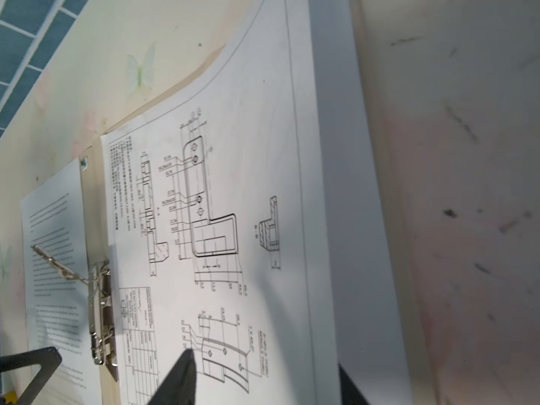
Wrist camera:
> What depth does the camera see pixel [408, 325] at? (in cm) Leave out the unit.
10.1
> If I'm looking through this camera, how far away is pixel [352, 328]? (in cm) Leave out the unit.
11.1
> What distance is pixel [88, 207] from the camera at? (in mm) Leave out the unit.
238
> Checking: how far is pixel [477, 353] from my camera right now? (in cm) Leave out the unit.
9.1
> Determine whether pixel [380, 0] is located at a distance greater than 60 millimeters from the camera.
Yes.
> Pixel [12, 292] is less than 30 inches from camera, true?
Yes.
